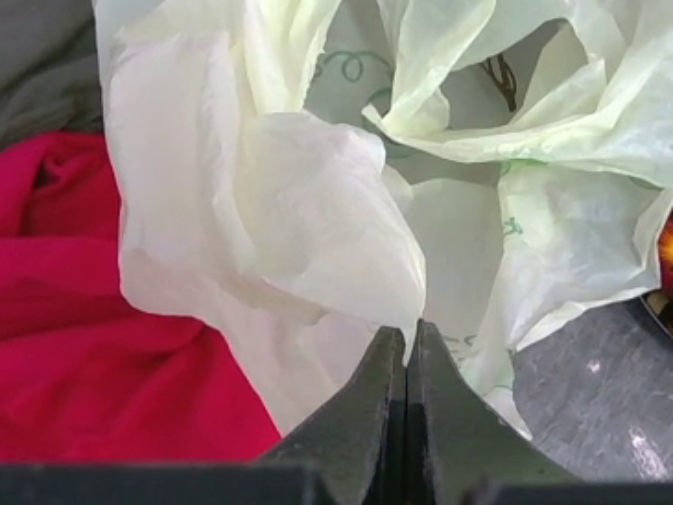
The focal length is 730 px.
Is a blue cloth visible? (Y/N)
N
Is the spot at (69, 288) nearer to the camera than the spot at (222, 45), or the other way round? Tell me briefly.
The spot at (222, 45), it seems.
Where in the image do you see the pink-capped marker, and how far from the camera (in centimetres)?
I don't see any pink-capped marker in this image.
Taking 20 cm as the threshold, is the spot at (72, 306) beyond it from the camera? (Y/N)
Y
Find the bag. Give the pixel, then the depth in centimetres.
(388, 118), 32.9 cm
